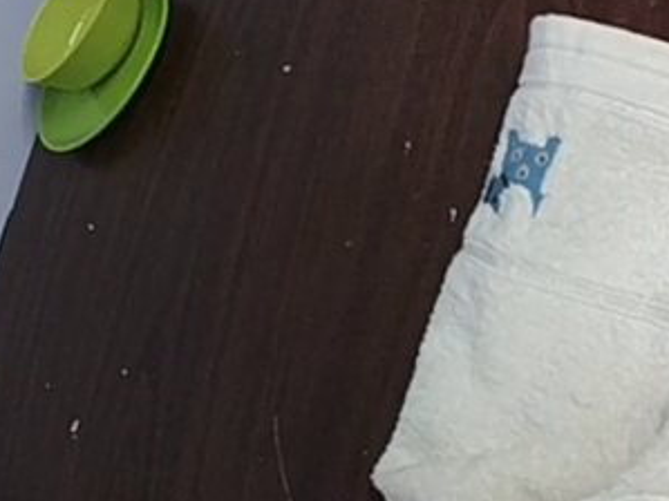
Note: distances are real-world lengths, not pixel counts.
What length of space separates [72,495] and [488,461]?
0.278m

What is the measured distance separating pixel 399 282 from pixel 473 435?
0.082 meters

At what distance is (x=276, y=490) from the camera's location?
13.13 inches

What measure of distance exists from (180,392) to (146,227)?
0.118 metres

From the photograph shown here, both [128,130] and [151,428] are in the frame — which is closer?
[151,428]

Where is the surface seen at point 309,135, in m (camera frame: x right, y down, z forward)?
(-0.013, -0.062, 0.400)

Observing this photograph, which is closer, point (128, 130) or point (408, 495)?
point (408, 495)

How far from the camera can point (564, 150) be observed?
28.9cm

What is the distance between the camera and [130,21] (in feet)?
1.718

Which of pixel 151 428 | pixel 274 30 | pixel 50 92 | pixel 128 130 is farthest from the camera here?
pixel 50 92

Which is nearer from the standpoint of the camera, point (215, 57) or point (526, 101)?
point (526, 101)

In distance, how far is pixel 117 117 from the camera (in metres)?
0.529

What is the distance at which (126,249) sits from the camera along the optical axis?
46.6 cm

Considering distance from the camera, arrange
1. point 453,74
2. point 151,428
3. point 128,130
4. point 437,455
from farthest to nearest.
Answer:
point 128,130 > point 151,428 > point 453,74 > point 437,455

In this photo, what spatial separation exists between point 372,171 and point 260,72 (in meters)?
0.124

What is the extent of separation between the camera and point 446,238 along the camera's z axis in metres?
0.326

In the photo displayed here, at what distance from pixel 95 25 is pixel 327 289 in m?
0.277

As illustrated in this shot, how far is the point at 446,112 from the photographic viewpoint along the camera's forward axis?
35.0 cm

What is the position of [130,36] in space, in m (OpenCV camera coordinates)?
(-0.150, -0.158, 0.528)

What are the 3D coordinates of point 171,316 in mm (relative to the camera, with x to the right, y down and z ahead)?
(-93, 36, 418)

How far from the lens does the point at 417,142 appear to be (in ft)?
1.163

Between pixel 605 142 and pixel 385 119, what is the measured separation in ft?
0.395

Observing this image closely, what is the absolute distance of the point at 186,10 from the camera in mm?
527
